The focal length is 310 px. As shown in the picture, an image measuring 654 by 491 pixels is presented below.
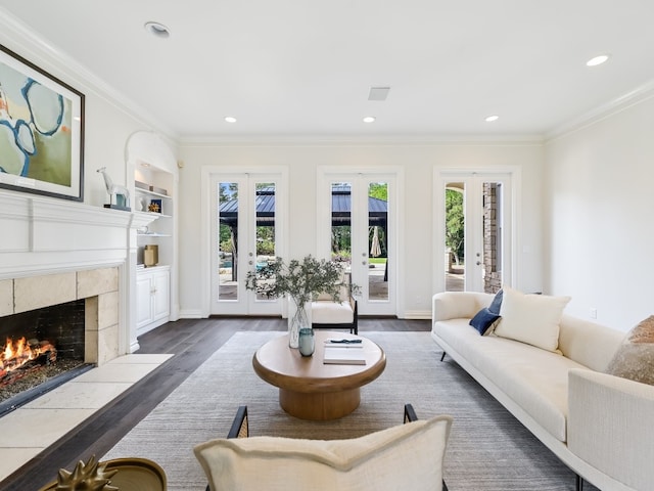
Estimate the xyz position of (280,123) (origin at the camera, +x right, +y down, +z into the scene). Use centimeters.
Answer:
(-66, -174, 440)

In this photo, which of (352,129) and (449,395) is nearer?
(449,395)

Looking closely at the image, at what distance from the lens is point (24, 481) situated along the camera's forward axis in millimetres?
1633

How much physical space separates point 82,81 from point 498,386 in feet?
14.7

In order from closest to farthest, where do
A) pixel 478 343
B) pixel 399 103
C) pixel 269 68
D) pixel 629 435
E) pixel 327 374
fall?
pixel 629 435
pixel 327 374
pixel 478 343
pixel 269 68
pixel 399 103

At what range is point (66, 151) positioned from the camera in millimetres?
2820

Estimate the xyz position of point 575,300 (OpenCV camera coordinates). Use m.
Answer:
(3.44, 0.76, 4.28)

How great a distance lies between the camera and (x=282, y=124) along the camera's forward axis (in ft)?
14.6

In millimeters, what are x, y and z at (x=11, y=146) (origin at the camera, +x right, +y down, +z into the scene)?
(-2394, -749, 2350)

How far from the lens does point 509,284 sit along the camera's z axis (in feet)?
16.4

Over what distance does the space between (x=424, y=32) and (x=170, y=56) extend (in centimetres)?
223

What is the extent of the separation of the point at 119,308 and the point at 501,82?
4786 mm

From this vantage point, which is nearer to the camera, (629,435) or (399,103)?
(629,435)

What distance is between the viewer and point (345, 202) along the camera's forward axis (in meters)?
5.11

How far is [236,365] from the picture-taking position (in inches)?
122

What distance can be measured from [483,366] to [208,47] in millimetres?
3421

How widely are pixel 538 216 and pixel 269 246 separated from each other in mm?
4349

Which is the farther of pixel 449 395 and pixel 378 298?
pixel 378 298

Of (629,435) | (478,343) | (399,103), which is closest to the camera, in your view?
(629,435)

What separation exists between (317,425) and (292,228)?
10.7 feet

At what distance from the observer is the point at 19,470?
1709 millimetres

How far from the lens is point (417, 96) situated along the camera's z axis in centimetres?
359

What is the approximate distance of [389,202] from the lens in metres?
5.07
